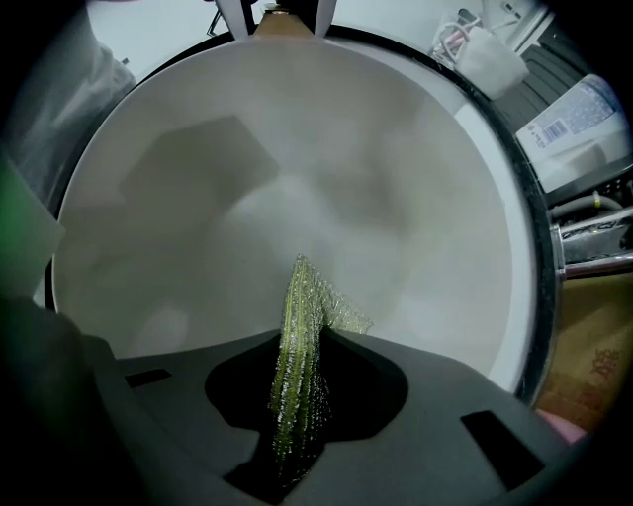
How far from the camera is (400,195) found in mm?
137

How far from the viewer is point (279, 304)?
11.2 cm

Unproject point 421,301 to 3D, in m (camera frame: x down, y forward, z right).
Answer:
(0.048, 0.123, 0.104)

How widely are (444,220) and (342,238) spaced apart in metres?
0.109

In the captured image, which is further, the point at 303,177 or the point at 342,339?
the point at 303,177

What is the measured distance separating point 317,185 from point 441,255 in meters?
0.141

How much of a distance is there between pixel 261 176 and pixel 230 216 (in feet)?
0.153

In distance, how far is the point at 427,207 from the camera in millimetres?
126

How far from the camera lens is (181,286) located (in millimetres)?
102

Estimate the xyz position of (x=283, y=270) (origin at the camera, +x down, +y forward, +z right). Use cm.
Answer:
(1.4, 11.9, -2.5)

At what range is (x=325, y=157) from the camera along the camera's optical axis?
135 millimetres

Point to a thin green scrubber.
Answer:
[303, 325]

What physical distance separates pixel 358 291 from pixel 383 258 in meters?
0.039

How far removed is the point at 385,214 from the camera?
0.138 m

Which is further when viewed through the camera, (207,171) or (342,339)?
(207,171)

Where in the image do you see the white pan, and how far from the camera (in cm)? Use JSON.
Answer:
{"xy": [296, 148], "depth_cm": 12.7}

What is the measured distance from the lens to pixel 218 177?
11.6 cm

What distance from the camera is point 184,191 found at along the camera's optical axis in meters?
0.108
